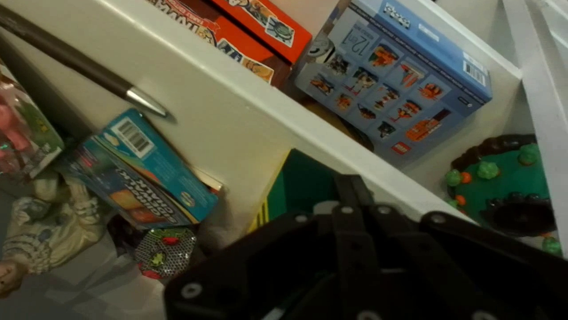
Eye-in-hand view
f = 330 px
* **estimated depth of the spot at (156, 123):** 8.2 in
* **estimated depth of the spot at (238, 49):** 14.6 in
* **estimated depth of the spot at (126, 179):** 8.7 in
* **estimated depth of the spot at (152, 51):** 6.6 in
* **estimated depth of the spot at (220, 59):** 6.7 in
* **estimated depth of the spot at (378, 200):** 7.6 in
